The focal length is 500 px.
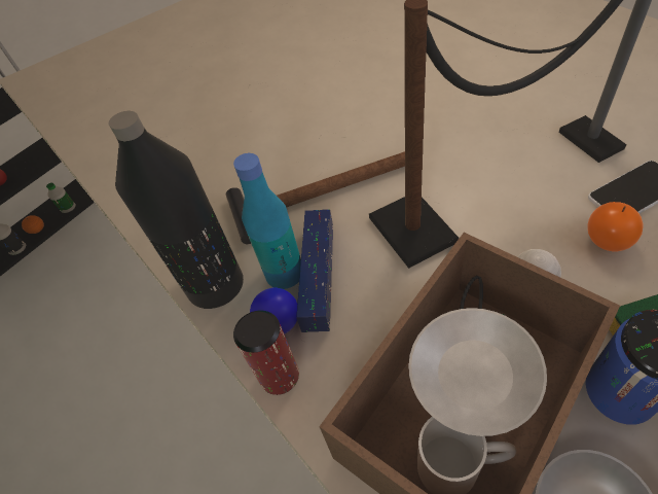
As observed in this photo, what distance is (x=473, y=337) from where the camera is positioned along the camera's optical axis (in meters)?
0.571

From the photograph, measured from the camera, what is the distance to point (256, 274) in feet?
2.563

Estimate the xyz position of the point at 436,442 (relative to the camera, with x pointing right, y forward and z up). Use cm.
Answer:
(12.9, 58.6, -23.4)

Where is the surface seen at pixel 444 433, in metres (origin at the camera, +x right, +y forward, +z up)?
(0.138, 0.579, -0.221)

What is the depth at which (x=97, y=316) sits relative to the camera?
1907 mm

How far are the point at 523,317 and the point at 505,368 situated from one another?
5.55 inches

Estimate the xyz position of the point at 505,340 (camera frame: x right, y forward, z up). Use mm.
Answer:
(203, 557, -107)

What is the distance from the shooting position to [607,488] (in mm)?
529

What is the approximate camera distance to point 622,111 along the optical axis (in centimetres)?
90.7

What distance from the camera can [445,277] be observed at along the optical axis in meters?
0.620

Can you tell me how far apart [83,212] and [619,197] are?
2132 millimetres

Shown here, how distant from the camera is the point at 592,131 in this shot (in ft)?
2.762

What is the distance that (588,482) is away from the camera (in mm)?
537

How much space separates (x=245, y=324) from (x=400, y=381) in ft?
0.716

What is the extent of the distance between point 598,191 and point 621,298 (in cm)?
20.1

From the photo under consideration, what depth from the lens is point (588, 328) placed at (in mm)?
588
